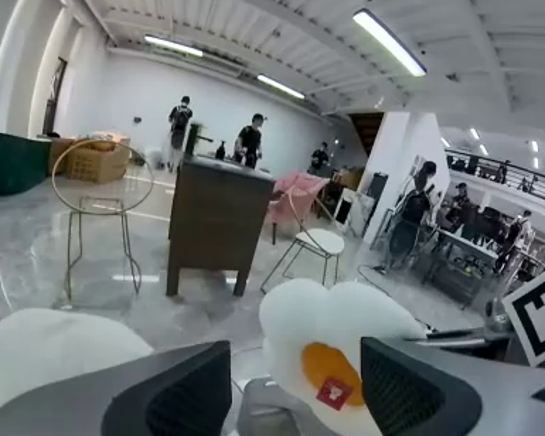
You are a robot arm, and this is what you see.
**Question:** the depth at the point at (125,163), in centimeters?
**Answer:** 313.8 cm

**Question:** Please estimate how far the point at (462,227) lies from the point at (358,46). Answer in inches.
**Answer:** 117.5 in

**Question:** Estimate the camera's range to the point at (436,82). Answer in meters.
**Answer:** 2.436 m

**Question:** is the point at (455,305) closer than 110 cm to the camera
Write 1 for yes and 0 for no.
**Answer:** 0

